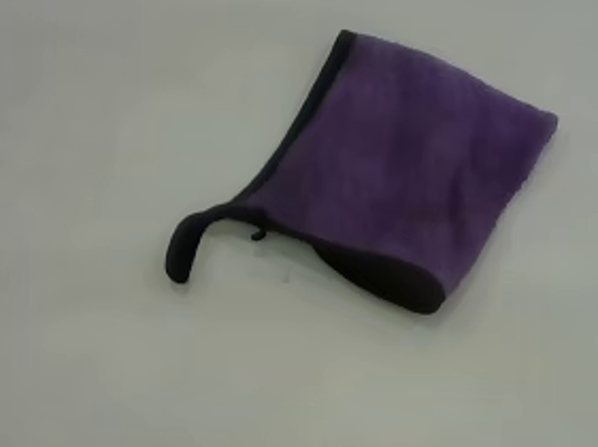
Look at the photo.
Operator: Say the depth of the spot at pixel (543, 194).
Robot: Approximately 57.7 cm
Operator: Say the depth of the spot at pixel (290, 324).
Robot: Approximately 54.0 cm
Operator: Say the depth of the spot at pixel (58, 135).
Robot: Approximately 59.7 cm
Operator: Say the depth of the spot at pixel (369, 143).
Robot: Approximately 58.8 cm
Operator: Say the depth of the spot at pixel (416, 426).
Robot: Approximately 51.3 cm
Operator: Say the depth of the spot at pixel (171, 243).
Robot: Approximately 55.6 cm
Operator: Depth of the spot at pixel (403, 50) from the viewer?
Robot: Approximately 61.4 cm
